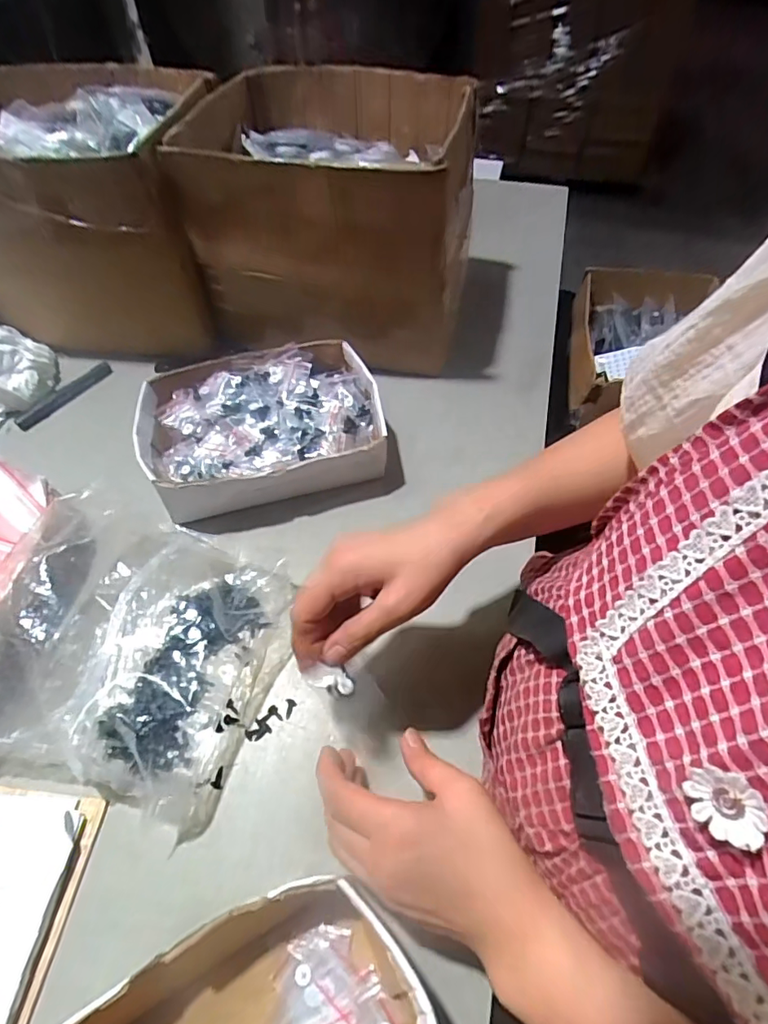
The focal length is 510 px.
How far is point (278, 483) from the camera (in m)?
0.541
